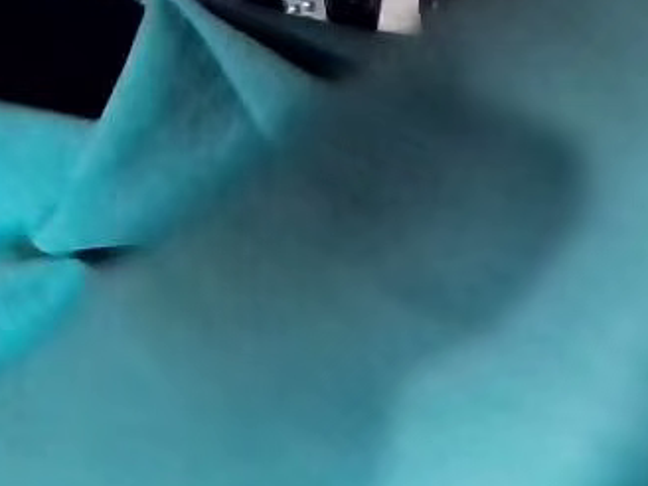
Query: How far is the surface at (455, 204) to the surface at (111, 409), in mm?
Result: 52 millimeters
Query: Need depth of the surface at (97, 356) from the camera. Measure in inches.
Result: 3.6 inches
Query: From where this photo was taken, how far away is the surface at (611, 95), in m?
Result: 0.071 meters
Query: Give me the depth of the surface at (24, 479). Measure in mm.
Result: 86 millimeters
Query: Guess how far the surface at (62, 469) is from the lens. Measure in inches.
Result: 3.4 inches
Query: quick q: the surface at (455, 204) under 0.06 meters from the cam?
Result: no
